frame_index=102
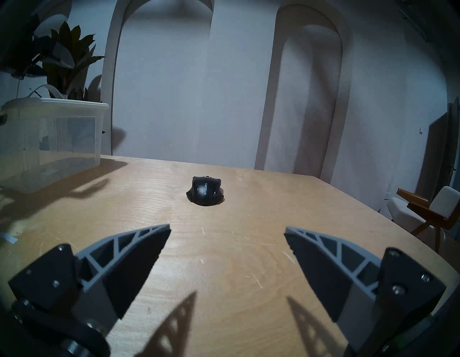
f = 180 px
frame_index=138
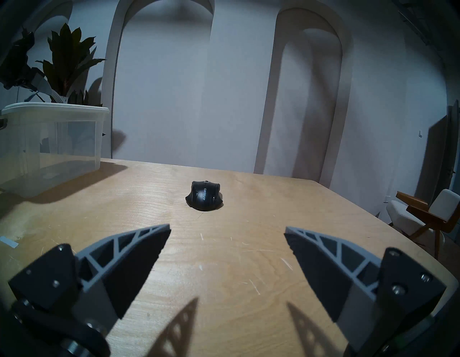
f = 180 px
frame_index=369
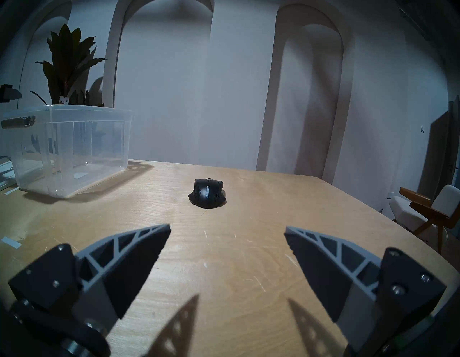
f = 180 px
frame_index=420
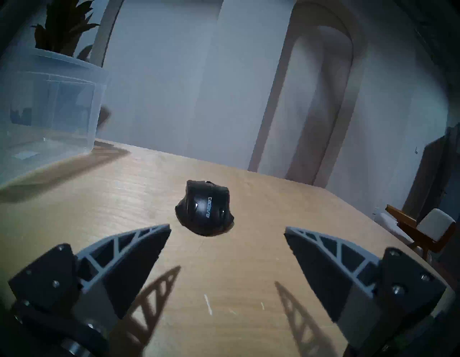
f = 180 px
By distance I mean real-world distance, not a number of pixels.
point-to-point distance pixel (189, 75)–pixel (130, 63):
0.470 m
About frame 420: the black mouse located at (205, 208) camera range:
0.198 m
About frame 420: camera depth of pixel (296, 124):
1.568 m
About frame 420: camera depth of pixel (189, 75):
1.293 m
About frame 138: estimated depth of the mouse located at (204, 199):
0.326 m
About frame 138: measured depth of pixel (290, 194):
0.481 m
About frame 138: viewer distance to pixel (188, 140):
1.575 m
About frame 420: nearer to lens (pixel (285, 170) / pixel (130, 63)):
Pixel (130, 63)
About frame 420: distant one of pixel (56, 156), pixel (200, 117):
Pixel (200, 117)
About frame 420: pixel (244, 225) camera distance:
0.231 m
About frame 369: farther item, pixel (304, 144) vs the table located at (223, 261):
Pixel (304, 144)
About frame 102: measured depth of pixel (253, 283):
0.167 m
